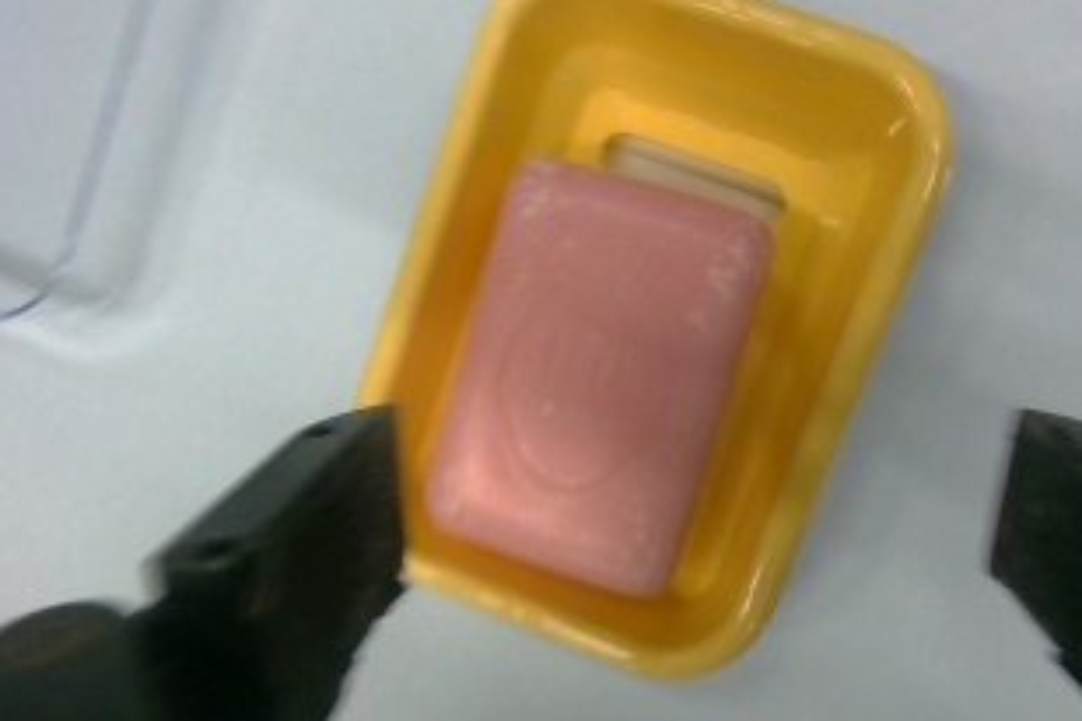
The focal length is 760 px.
Determine whether the pink soap bar seen at 600,400 is narrower than 3 cm. Write 1 for yes and 0 for no.
0
How long is the pink soap bar seen at 600,400 from one end to the other? Answer in a sentence.
At its longest, the pink soap bar seen at 600,400 measures roughly 9 cm.
Camera-to-yellow dish seen at 863,222 range? Answer in a sentence.
The yellow dish seen at 863,222 appears at a camera distance of 15 cm.
